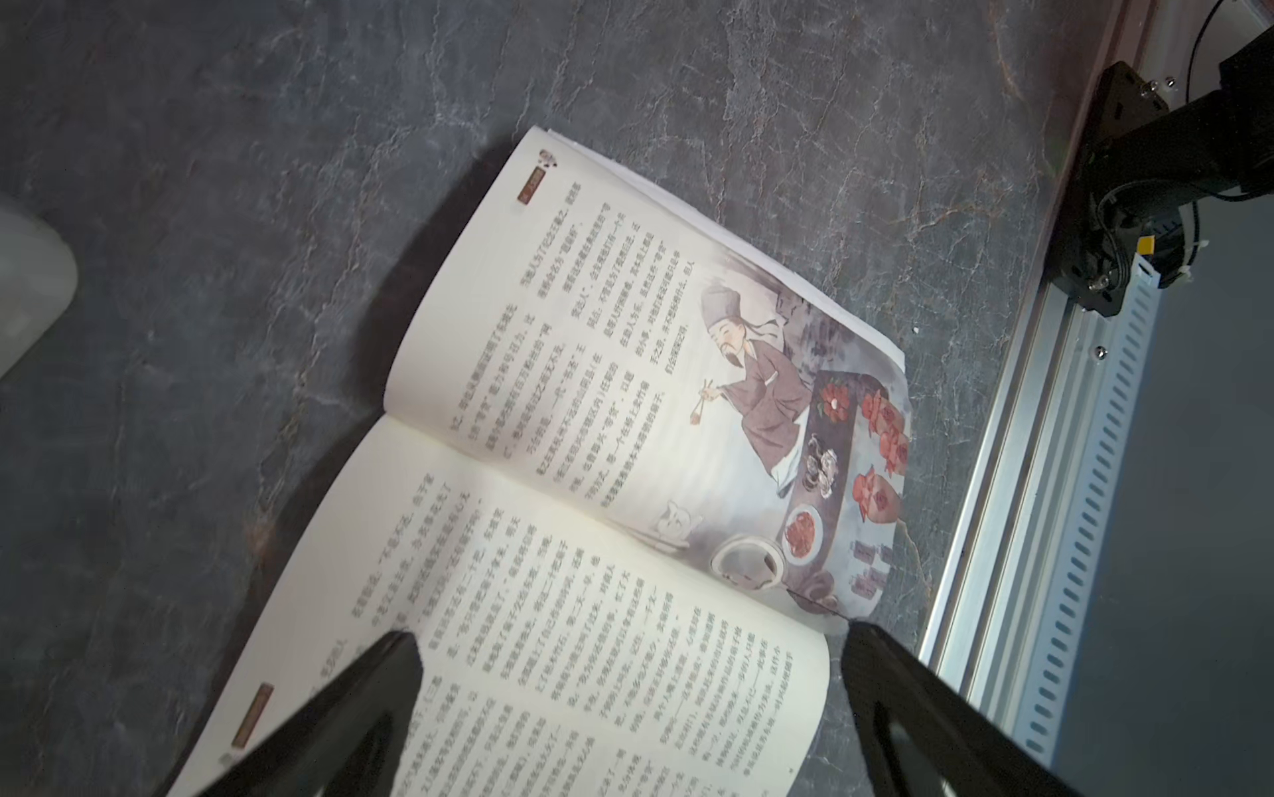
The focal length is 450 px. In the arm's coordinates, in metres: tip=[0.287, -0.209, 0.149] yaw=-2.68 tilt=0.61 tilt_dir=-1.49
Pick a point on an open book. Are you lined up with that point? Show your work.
Open book: pixel (587, 484)
Spot straight below the gripper: (568, 530)
Gap right in the image: about 0.008 m
Gap up in the image: about 0.021 m
Image right, in the arm's axes = (cos(yaw), sin(yaw)) = (cos(-2.68), sin(-2.68)) = (-0.895, -0.445)
Image up, in the arm's axes = (-sin(yaw), cos(yaw)) = (0.445, -0.895)
Move = gap right * image right + gap up * image up = 0.008 * (-0.895, -0.445) + 0.021 * (0.445, -0.895) = (0.002, -0.022) m
Goal = tip + move = (0.287, -0.209) + (0.002, -0.022) = (0.289, -0.231) m
Distance to move = sqrt(0.002^2 + (-0.022)^2) = 0.022 m
Lined up (within 0.02 m)? 0.022 >= 0.02, so no
